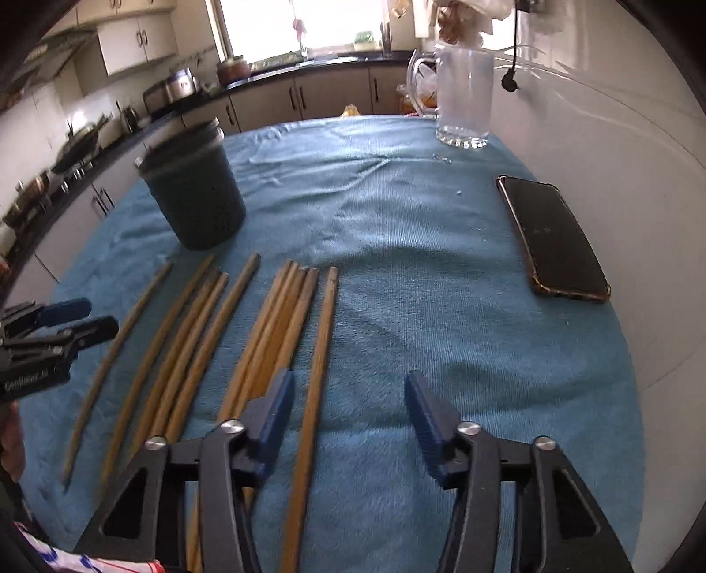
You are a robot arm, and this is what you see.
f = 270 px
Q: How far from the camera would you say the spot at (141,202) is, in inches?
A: It's 13.2 inches away.
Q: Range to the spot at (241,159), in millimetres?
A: It's 345 millimetres away.
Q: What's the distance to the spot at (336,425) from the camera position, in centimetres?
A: 12.6 centimetres, roughly.
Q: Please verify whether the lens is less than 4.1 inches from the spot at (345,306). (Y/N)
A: N
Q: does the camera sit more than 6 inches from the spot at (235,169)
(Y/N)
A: Y
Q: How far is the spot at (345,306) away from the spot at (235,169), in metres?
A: I'd say 0.292 metres.
